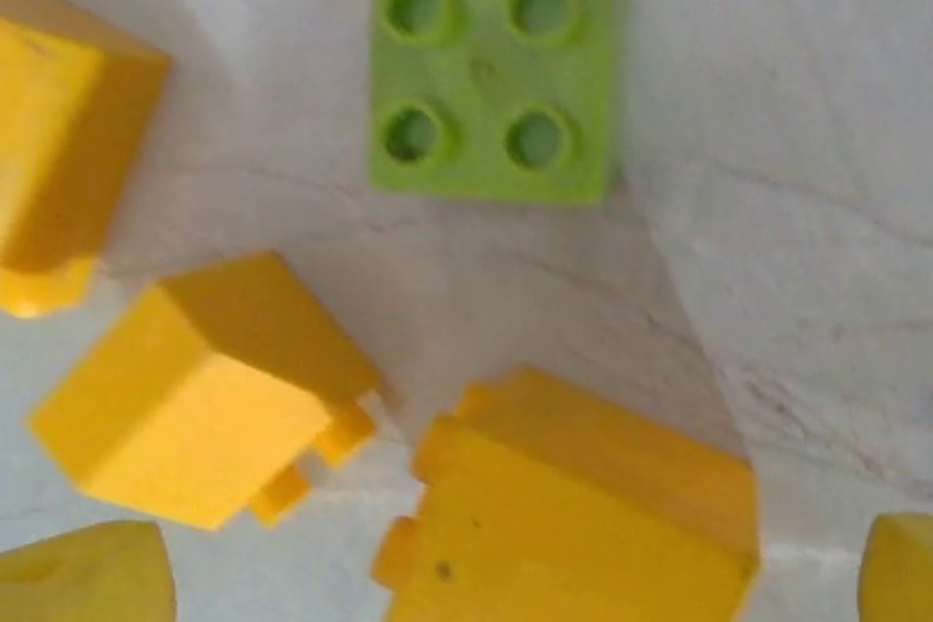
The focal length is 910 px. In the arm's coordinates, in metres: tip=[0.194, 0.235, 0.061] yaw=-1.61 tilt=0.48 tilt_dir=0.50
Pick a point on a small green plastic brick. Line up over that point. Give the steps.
Small green plastic brick: at (491, 77)
Where the gripper would land: (545, 513)
Error right in the picture ≈ -0.007 m
Error up in the picture ≈ 0.052 m
Picture right, in the arm's axes = (cos(yaw), sin(yaw)) = (cos(-1.61), sin(-1.61)) = (-0.039, -0.999)
Picture up, in the arm's axes = (-sin(yaw), cos(yaw)) = (0.999, -0.039)
Move = error right × picture right + error up × picture up = -0.007 × (-0.039, -0.999) + 0.052 × (0.999, -0.039) = (0.052, 0.005) m
Target = tip + move = (0.194, 0.235) + (0.052, 0.005) = (0.246, 0.240) m
Length of the move = √(0.052² + 0.005²) = 0.052 m
Lined up before moving (within 0.02 m)? 0.052 ≥ 0.02, so no
